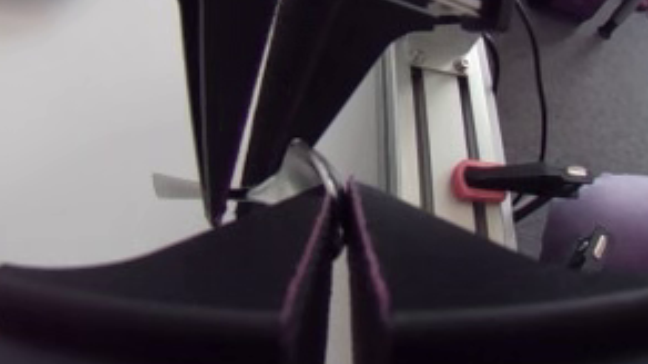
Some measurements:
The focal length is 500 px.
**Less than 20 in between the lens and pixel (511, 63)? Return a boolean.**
false

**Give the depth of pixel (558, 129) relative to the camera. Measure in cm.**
142 cm

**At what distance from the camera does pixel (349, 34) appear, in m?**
0.13 m

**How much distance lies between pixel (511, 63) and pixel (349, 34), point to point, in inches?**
59 in

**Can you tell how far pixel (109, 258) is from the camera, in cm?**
30 cm

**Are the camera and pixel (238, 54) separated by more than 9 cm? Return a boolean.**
true

